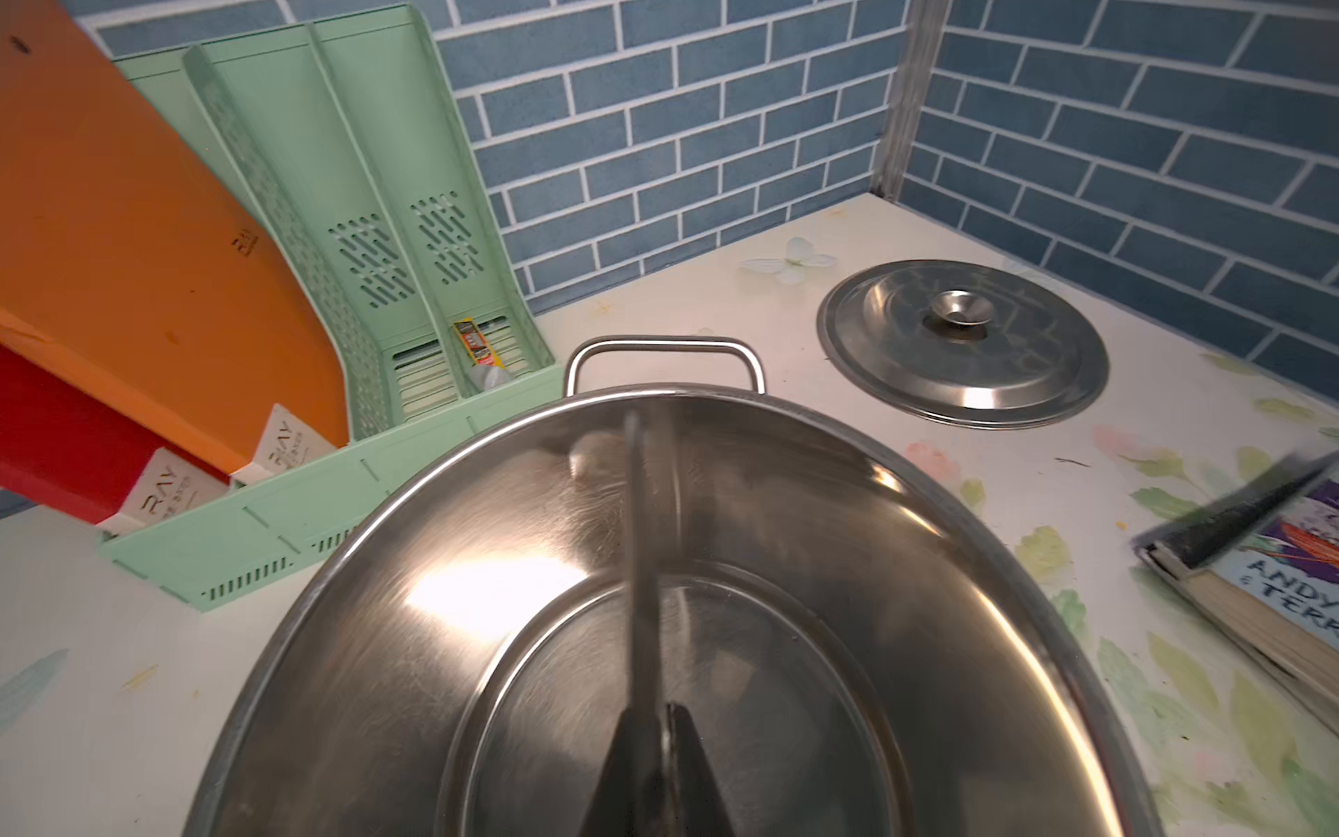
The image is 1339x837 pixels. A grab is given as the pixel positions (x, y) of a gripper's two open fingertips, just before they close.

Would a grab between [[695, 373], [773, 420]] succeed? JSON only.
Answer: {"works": true}

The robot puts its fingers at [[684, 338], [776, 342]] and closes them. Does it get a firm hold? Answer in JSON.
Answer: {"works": false, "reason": "misses"}

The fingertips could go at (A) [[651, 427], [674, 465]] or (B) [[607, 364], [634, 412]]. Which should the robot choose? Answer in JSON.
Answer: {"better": "B", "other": "misses"}

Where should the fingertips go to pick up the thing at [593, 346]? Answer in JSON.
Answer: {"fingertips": [[589, 375], [613, 413]]}

